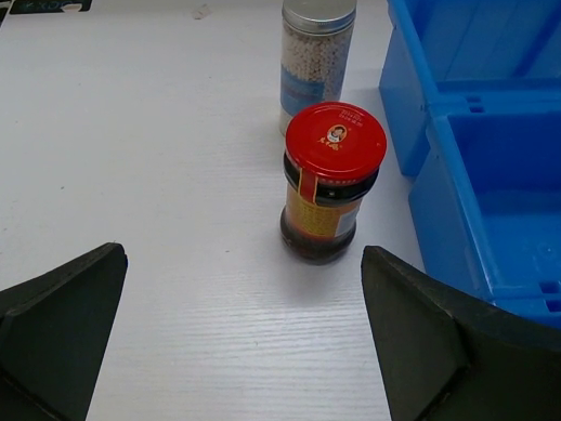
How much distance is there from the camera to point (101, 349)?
0.417ft

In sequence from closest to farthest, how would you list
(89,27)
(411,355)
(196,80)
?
(411,355), (196,80), (89,27)

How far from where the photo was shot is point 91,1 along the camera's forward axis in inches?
22.33

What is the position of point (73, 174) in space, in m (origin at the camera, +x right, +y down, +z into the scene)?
(-0.212, -0.036, 0.421)

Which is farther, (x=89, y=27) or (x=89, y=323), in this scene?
(x=89, y=27)

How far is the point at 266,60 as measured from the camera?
20.17 inches

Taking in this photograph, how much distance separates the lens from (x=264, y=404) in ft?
1.049

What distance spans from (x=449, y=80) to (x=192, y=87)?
29.6cm

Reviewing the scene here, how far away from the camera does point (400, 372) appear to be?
0.111m

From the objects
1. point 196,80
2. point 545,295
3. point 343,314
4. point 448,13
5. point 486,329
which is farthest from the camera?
point 196,80

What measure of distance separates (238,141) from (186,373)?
0.772ft

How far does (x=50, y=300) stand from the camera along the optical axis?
95 mm

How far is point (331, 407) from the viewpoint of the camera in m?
0.320

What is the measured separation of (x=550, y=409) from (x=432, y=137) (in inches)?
11.33

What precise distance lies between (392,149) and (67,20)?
456 millimetres

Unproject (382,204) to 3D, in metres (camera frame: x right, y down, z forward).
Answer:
(0.097, -0.006, 0.413)

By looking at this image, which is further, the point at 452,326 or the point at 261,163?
the point at 261,163

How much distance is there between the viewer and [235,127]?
0.457m

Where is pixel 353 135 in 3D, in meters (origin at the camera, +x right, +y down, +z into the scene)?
(0.047, -0.049, 0.280)

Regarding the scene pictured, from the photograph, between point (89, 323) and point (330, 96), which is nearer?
point (89, 323)

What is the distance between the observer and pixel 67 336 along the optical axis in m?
0.104

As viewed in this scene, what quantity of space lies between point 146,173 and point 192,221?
2.97 inches
